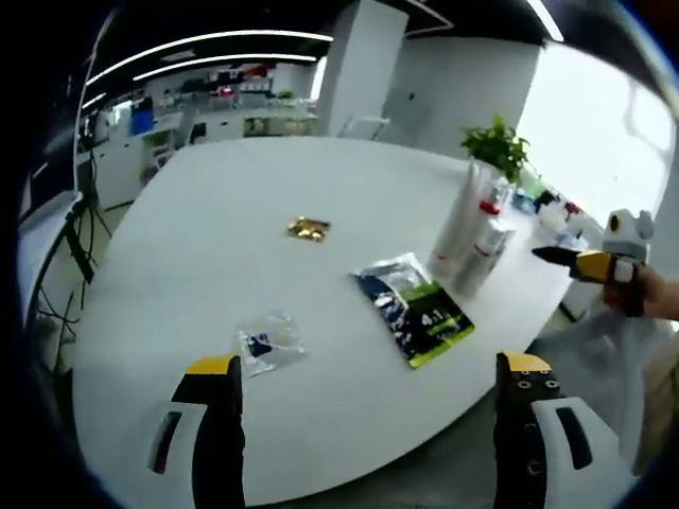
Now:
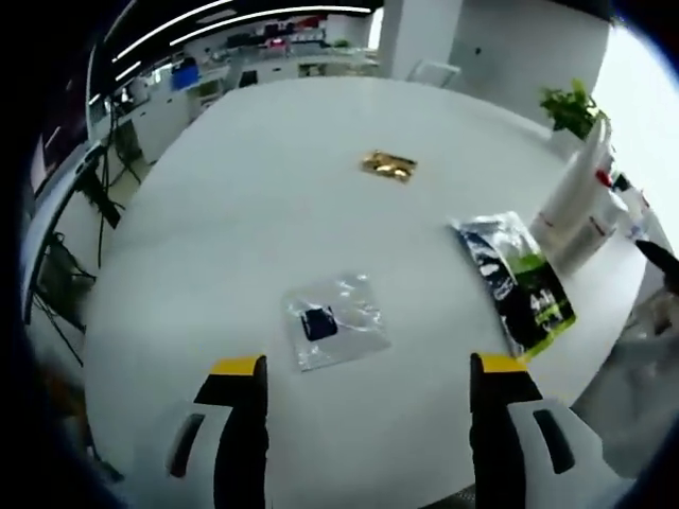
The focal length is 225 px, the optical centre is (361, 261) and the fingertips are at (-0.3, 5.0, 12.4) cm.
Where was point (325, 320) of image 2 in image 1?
[263, 343]
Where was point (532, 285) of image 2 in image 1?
[425, 308]
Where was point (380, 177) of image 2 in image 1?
[301, 240]
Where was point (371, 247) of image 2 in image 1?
[293, 293]
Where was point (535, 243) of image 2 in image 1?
[430, 275]
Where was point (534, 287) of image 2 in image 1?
[427, 309]
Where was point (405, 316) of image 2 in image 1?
[319, 341]
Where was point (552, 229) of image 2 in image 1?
[446, 261]
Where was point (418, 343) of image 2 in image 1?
[329, 356]
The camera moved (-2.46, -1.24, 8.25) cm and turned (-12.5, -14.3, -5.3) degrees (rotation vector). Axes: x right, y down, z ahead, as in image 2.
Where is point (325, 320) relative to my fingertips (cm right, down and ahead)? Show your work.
Same point in image 1: (263, 343)
Lens distortion: too large to triangulate
Estimated depth ≈ 15.3 cm
Right of the camera ≈ -2.6 cm
Down from the camera ≈ 4.2 cm
From the fingertips = (right, down, depth) − fingertips = (-2.6, 4.2, 15.3) − (-0.3, 5.0, 12.4) = (-2.3, -0.8, 2.9) cm
Between the fingers? no
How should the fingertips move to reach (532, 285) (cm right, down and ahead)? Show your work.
Same point in image 1: (425, 308)
Lens distortion: too large to triangulate
Estimated depth ≈ 17.9 cm
Right of the camera ≈ 17.2 cm
Down from the camera ≈ 2.5 cm
From the fingertips = (right, down, depth) − fingertips = (17.2, 2.5, 17.9) − (-0.3, 5.0, 12.4) = (17.5, -2.5, 5.5) cm
Between the fingers? no
